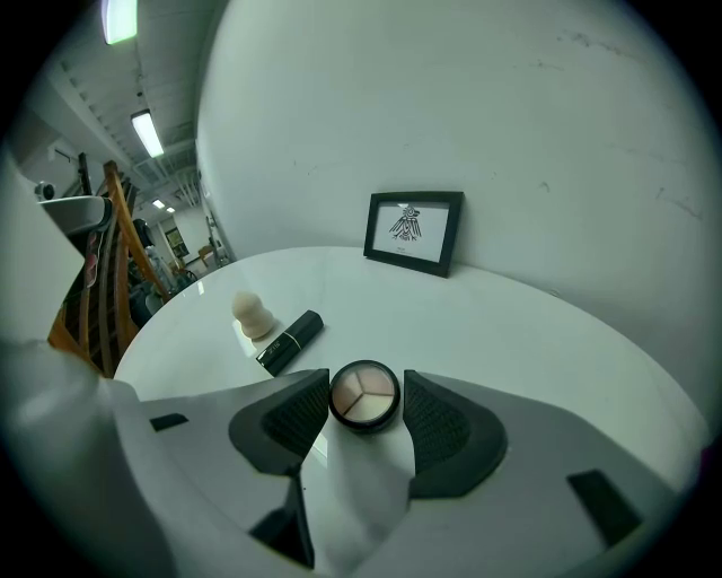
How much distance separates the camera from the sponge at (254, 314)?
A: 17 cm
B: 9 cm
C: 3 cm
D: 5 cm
A
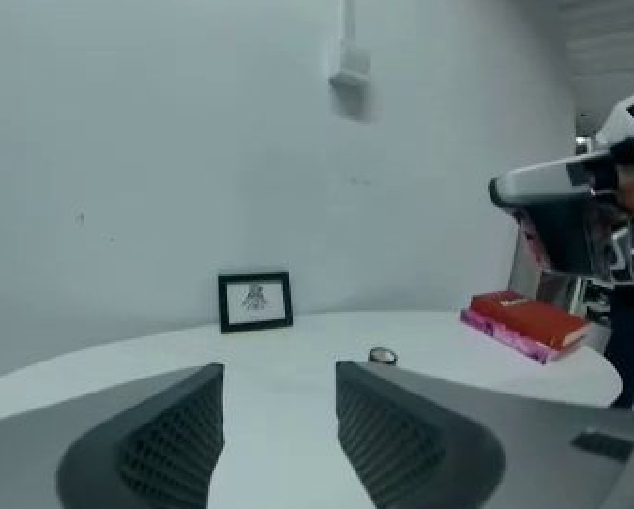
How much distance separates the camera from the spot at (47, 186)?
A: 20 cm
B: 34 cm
B
